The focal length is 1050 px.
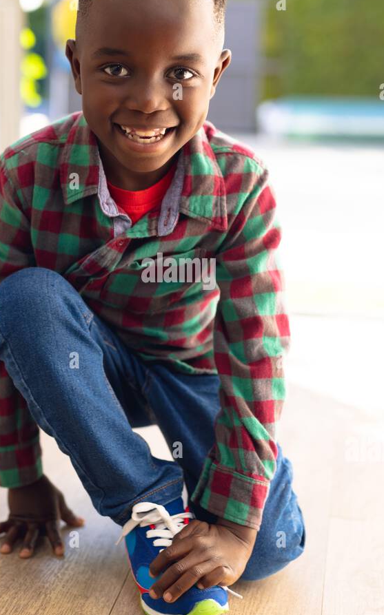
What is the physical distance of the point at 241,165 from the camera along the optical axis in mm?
1434

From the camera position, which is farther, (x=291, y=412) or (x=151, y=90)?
(x=291, y=412)

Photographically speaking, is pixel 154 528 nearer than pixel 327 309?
Yes

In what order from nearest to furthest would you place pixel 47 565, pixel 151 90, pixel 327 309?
1. pixel 151 90
2. pixel 47 565
3. pixel 327 309

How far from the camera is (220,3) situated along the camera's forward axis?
1301 mm

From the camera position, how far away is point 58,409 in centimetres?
134

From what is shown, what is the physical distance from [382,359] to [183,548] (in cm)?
138

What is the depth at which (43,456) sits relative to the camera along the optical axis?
6.26ft

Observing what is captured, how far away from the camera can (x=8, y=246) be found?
1426mm

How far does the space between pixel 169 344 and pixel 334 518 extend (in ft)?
1.35

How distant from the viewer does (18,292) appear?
135 centimetres

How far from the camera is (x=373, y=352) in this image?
2.66 m

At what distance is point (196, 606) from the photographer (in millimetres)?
1305

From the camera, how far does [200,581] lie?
1.31 metres

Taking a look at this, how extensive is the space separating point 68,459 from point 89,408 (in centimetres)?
57

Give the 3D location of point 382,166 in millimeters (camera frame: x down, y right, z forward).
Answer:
(-961, 1299, 7150)

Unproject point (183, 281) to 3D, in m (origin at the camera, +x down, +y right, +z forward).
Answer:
(-0.04, -0.01, 1.47)

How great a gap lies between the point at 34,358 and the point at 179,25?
45cm

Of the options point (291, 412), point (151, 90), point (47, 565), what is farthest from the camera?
point (291, 412)

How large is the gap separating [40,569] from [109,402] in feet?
0.91

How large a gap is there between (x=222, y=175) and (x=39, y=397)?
0.38m

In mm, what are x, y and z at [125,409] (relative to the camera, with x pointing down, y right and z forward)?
(155, -100, 1589)

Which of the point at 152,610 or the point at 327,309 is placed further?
the point at 327,309
